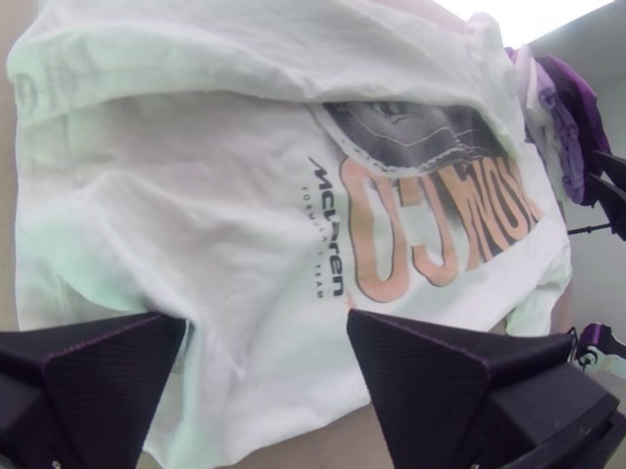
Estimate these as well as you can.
farther item, the surface at x=390, y=304 vs the surface at x=408, y=379: surface at x=390, y=304
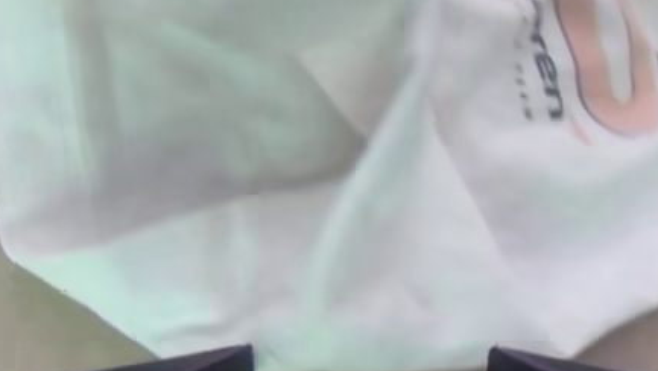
farther item, the surface at x=520, y=14 vs the surface at x=82, y=202: surface at x=520, y=14
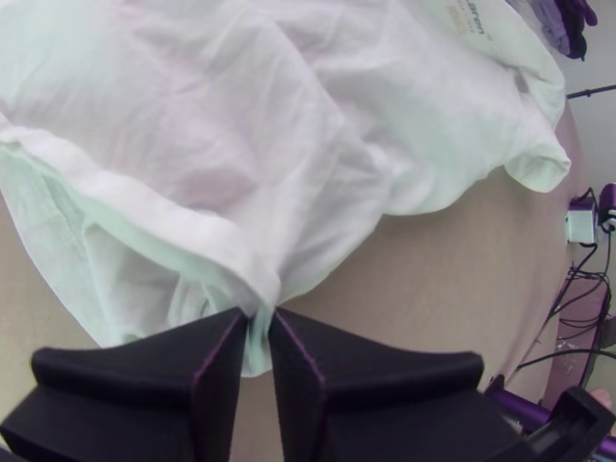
farther item, the surface at x=270, y=46 vs the surface at x=416, y=145: surface at x=416, y=145
